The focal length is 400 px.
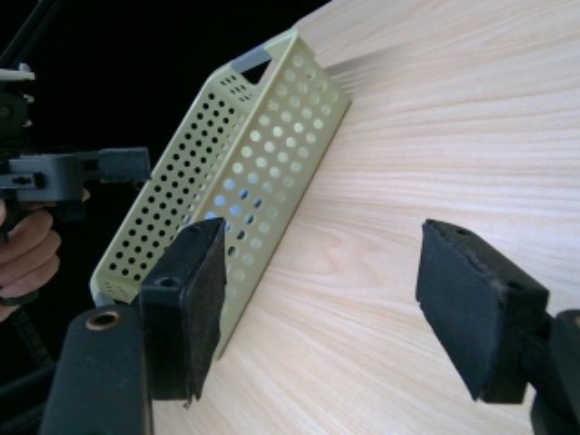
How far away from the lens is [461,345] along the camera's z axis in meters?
0.081

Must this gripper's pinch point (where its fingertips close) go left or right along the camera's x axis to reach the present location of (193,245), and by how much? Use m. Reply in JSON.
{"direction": "left", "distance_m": 0.028}

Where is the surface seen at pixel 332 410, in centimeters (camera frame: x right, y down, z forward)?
(2.4, 10.9, 22.3)

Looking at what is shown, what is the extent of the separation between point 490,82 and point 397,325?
0.542 ft

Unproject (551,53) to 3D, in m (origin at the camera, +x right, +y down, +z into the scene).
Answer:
(0.151, -0.095, 0.228)

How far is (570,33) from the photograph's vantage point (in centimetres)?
22.5

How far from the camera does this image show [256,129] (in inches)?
12.43

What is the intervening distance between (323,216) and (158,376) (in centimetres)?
25.3

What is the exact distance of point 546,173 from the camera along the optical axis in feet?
0.645

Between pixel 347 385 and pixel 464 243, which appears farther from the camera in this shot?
pixel 347 385

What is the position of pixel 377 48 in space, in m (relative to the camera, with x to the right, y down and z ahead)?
(0.086, -0.165, 0.384)

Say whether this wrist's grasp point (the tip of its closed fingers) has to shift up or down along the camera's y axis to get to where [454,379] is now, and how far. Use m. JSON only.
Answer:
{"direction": "down", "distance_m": 0.068}

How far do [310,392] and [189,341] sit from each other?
0.192m

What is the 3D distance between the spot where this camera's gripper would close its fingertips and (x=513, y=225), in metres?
0.133

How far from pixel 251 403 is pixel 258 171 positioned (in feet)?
0.572

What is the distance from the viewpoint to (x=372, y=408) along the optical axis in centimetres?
20.5

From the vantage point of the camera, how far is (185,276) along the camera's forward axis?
73 millimetres

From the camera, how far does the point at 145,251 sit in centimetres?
47.0

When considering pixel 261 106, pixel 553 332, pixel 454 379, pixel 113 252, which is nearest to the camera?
pixel 553 332

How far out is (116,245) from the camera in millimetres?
455

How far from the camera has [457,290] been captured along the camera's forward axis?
83 millimetres

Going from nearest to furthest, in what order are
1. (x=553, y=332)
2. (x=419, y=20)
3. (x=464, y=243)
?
(x=553, y=332) < (x=464, y=243) < (x=419, y=20)

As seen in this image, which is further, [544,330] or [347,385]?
[347,385]

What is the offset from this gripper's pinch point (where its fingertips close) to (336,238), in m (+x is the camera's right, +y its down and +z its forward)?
(0.027, 0.009, 0.181)

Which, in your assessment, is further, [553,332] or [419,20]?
[419,20]

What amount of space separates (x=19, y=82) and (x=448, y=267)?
12.66 inches

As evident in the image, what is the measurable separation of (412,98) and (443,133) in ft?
0.182
